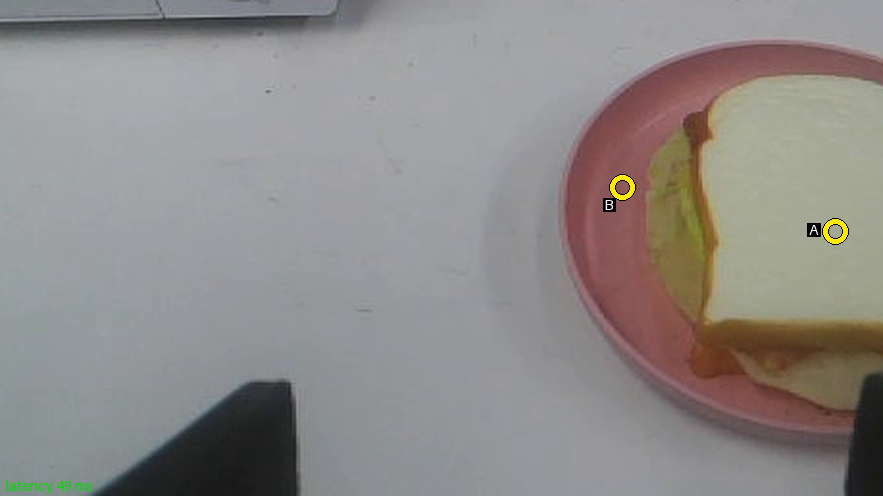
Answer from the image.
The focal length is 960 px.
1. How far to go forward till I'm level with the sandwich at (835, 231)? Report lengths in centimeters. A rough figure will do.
23 centimetres.
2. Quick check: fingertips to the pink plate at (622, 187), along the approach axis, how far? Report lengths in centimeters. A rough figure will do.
31 centimetres.
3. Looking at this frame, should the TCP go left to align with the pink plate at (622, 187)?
Nope.
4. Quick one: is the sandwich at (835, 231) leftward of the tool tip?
Nope.
